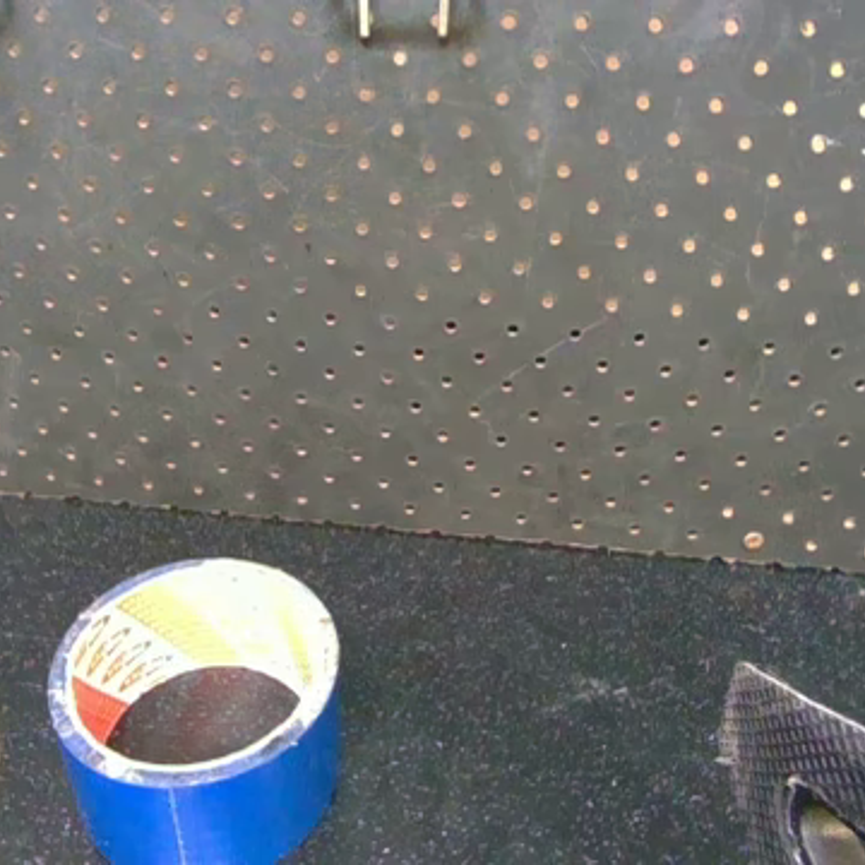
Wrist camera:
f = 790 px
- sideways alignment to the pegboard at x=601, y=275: 4 in to the right.
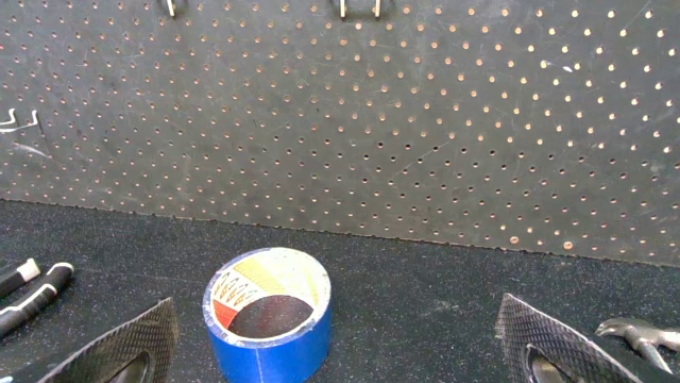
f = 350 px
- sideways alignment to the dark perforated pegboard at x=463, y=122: 4 in to the right.
